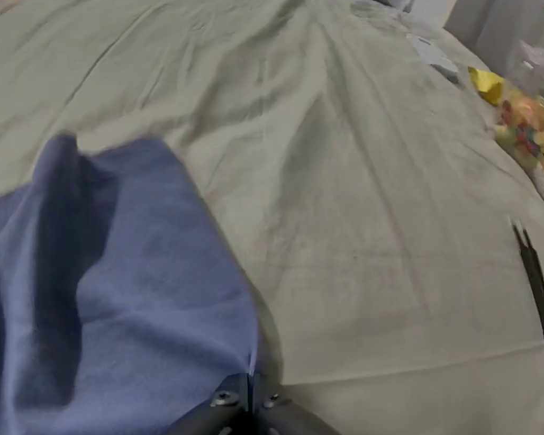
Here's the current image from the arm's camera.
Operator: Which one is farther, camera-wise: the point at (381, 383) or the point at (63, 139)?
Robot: My answer is the point at (63, 139).
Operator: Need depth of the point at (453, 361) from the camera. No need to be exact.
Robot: Looks like 12 cm.
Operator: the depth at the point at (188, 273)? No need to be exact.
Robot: Approximately 13 cm.
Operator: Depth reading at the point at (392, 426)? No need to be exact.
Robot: It's about 10 cm away.
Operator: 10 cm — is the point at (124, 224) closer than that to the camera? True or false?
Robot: false
